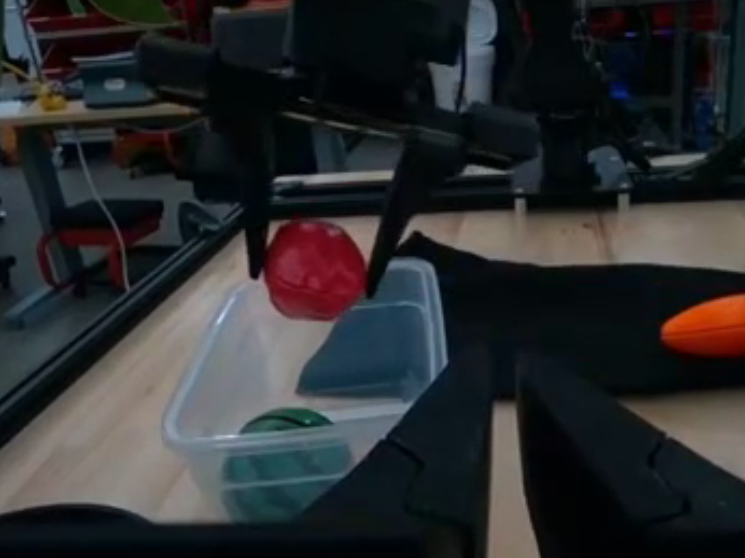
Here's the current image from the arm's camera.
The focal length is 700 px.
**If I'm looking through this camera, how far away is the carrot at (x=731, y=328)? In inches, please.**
17.3 inches or so.

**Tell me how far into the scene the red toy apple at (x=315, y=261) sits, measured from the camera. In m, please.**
It's 0.319 meters away.

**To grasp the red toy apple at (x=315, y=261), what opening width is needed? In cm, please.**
4.6 centimeters

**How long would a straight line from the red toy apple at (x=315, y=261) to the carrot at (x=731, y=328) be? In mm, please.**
Best guess: 273 millimeters.

